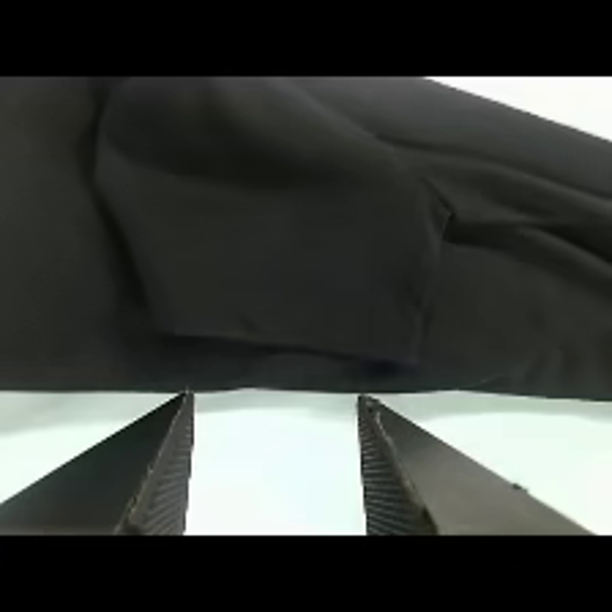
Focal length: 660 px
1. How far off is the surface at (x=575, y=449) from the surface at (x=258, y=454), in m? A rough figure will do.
0.21m
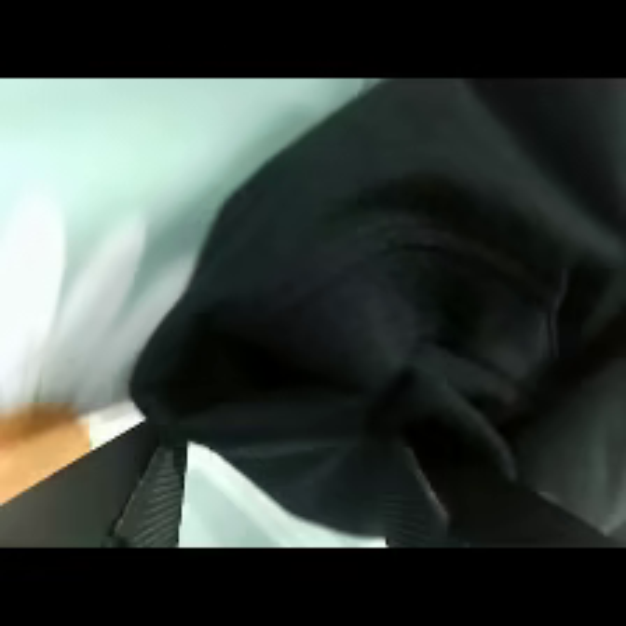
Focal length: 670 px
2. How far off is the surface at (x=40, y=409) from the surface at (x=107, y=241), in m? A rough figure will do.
0.04m
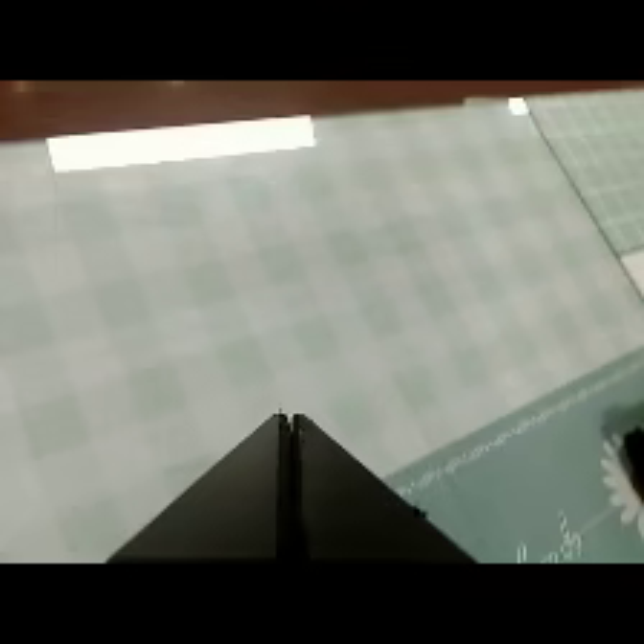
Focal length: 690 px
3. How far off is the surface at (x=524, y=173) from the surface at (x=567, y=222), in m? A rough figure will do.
0.08m
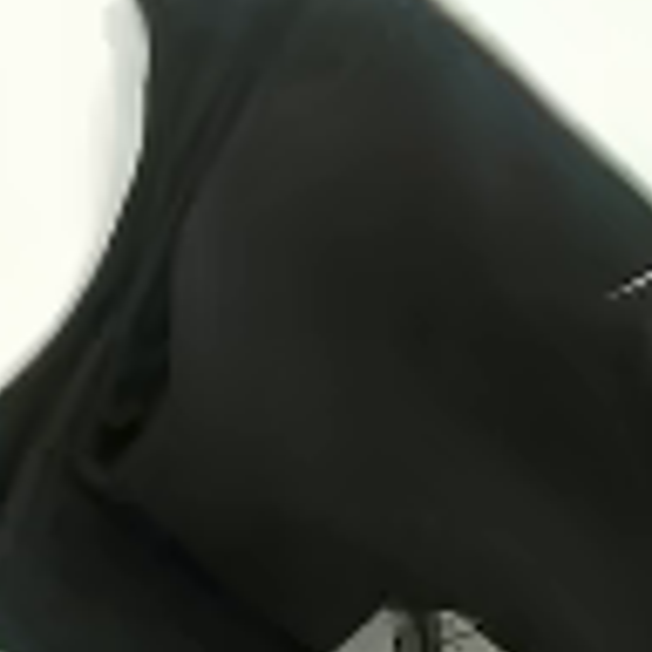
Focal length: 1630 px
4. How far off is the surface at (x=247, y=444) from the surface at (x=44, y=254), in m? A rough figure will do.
0.07m
